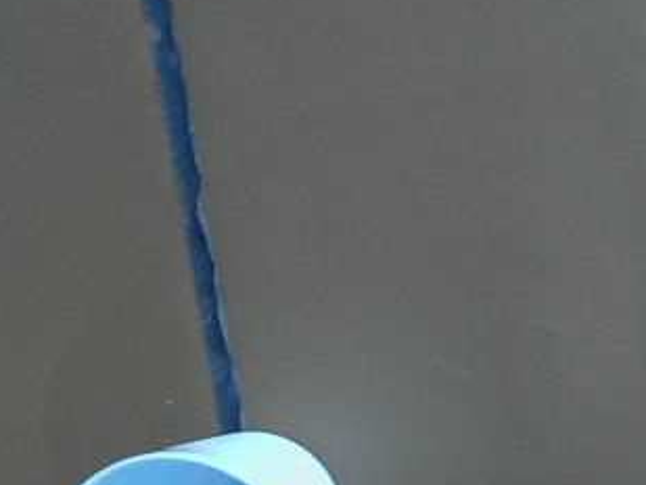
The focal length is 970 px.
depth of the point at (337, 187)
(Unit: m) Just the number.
0.31

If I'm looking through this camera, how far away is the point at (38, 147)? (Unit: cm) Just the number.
33

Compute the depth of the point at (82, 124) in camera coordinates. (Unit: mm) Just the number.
329

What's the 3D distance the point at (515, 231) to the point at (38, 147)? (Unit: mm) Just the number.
163

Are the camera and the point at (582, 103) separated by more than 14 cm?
Yes.

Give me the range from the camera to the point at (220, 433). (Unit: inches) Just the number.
13

